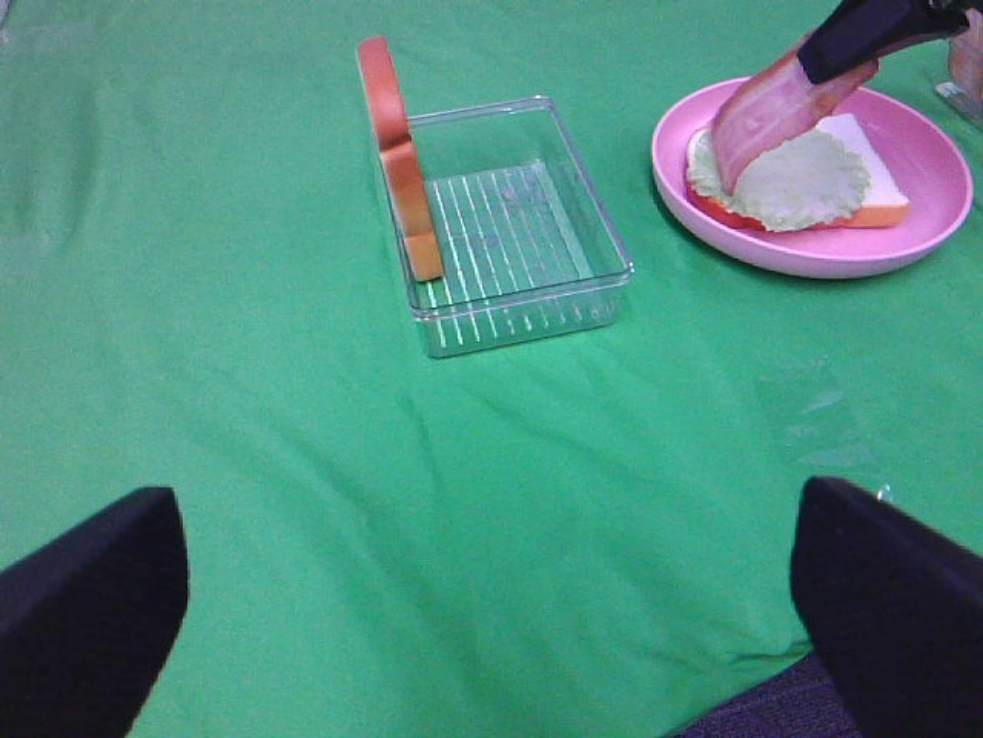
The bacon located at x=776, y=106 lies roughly 414 mm from the fingertips.
